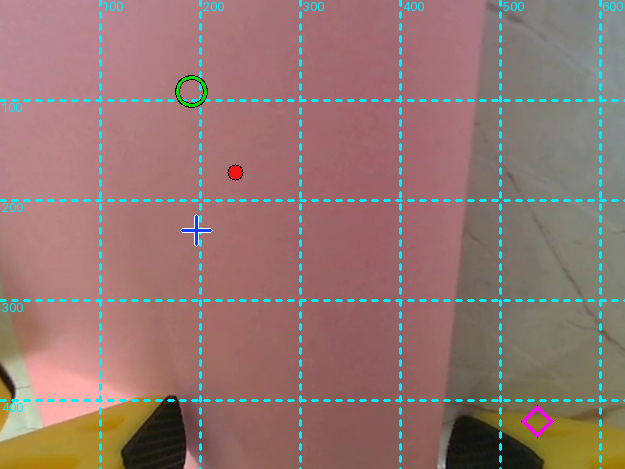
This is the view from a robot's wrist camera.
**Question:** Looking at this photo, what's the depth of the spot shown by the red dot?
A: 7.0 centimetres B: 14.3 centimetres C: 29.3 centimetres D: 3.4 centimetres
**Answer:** A: 7.0 centimetres

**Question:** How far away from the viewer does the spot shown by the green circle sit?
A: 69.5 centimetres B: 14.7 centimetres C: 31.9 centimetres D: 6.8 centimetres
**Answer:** D: 6.8 centimetres

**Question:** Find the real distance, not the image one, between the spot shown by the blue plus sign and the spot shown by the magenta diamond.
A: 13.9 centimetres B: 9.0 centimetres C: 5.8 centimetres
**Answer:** C: 5.8 centimetres

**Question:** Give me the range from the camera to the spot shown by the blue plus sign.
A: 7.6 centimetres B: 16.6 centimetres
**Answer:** A: 7.6 centimetres

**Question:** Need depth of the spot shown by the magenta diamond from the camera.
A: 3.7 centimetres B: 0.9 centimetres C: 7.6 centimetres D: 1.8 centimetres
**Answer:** C: 7.6 centimetres

